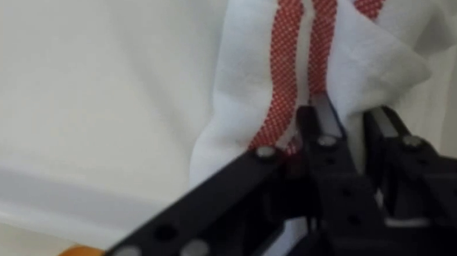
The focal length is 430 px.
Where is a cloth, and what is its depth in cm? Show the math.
Location: (245, 59)
Edges: (226, 11), (404, 93)
Span in the image = sqrt((404 - 226)^2 + (93 - 11)^2) = 196 px
Actual span ≈ 7.2 cm
Distance from the camera = focal length * actual span / span in the image = 430 * 7.2 / 196 = 15.8 cm
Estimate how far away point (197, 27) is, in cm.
19.5
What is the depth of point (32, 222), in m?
0.202
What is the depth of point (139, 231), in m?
0.089
